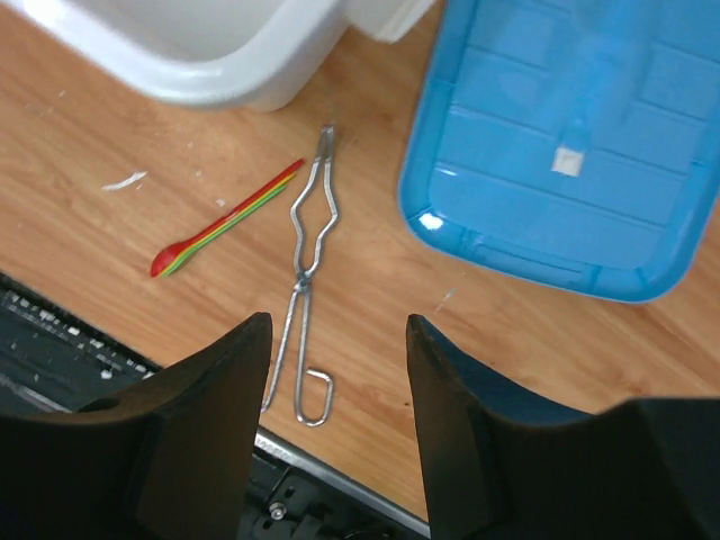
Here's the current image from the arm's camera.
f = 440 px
Quick check: is the white tub near [194, 33] more than 20 centimeters away from the fingertips on the gripper, as the crow flies? Write 1 for yes and 0 for no.
Answer: 1
To move the blue lid near [564, 152] onto the spot where the white tub near [194, 33] is, which way and how far in camera left/right, up/down and forward/back?
Answer: left: 27.1 centimeters, up: 7.9 centimeters and back: 2.0 centimeters
